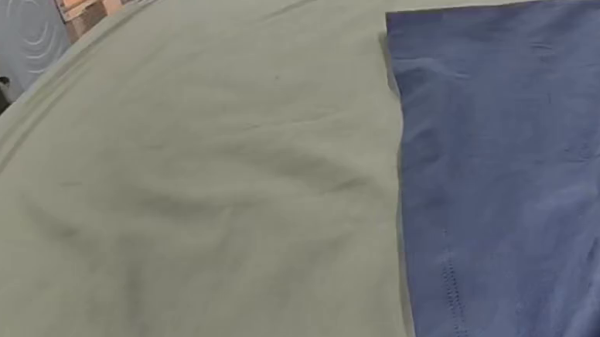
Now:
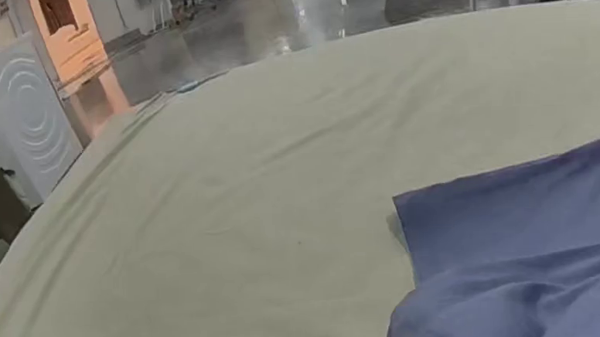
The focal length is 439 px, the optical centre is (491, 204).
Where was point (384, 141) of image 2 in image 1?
[382, 3]
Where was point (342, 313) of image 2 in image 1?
[306, 136]
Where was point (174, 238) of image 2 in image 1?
[147, 90]
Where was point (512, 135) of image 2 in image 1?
[519, 1]
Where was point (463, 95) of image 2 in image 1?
out of view
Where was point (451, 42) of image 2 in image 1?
out of view
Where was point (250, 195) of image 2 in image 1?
[232, 48]
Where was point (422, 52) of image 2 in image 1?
out of view
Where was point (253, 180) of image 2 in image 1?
[238, 38]
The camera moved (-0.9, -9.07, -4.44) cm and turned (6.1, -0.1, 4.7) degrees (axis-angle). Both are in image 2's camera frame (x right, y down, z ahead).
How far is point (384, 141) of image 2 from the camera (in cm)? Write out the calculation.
In image 1: (382, 3)
Lens distortion: too large to triangulate
Depth by eye: about 52.3 cm
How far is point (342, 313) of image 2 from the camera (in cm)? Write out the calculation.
In image 1: (306, 136)
Lens distortion: too large to triangulate
Depth by eye: about 32.2 cm
